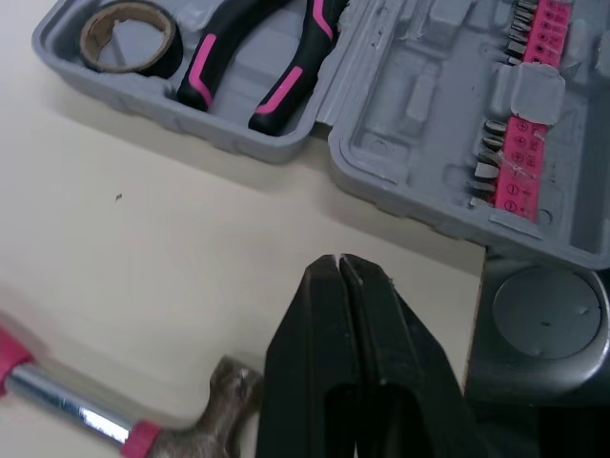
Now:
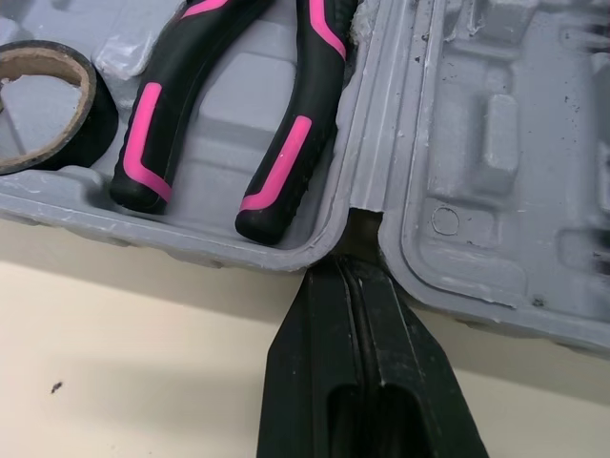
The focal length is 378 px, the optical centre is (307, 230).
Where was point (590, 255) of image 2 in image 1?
[463, 182]
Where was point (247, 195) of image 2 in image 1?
[258, 105]
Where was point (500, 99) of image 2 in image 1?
[424, 78]
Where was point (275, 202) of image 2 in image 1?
[274, 111]
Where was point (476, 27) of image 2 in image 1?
[421, 33]
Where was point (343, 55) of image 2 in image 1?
[330, 37]
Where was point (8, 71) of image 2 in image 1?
[119, 15]
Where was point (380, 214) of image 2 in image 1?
[332, 126]
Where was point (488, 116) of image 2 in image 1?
[414, 87]
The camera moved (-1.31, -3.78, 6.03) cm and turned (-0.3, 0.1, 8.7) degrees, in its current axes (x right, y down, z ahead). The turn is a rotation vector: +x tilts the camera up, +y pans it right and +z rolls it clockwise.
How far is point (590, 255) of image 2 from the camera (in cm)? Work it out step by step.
Same point in image 1: (463, 182)
Lens distortion: small
Without the rotation = (463, 182) rotated by (0.3, -0.1, -8.7) degrees = (453, 157)
Parallax in x = 453 - 590 = -137 px
Pixels from centre = 453 - 307 = 146 px
Depth = (focal length * move right - pixels from centre * move ahead) / parallax = (378 * (-1.31) - 146 * 6.03) / (-137) = (-495.18 - 880.38) / (-137) = -1375.56 / (-137) = 10.0 cm
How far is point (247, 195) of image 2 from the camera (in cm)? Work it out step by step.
Same point in image 1: (258, 105)
Lens distortion: small
Without the rotation = (258, 105) rotated by (0.3, -0.1, -8.7) degrees = (239, 112)
Parallax in y = 112 - 195 = -83 px
Pixels from centre = 112 - 230 = -118 px
Depth = (focal length * move down - pixels from centre * move ahead) / parallax = (378 * (-3.78) - (-118) * 6.03) / (-83) = (-1428.84 - (-711.54)) / (-83) = -717.3 / (-83) = 8.6 cm
